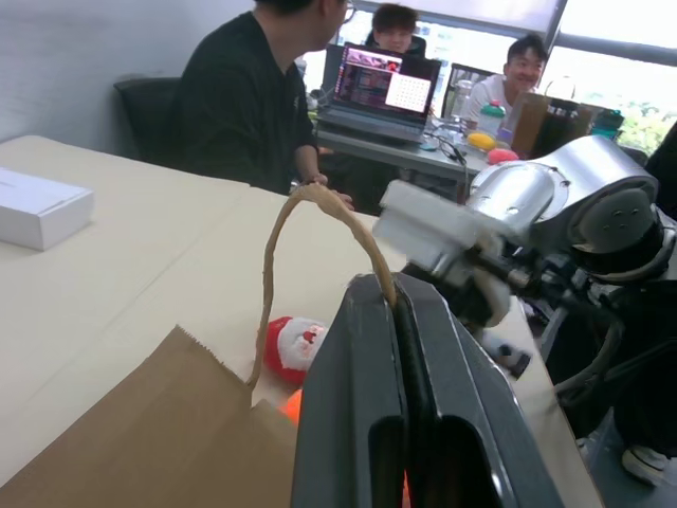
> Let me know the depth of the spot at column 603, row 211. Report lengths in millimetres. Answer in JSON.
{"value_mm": 279}
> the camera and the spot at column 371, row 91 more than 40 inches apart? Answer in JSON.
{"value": true}
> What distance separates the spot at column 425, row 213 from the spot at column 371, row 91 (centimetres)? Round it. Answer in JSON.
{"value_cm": 125}
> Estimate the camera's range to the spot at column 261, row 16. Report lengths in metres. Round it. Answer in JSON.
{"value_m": 0.93}
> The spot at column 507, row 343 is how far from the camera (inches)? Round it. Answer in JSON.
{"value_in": 19}
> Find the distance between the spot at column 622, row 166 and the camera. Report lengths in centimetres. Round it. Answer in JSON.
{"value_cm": 27}
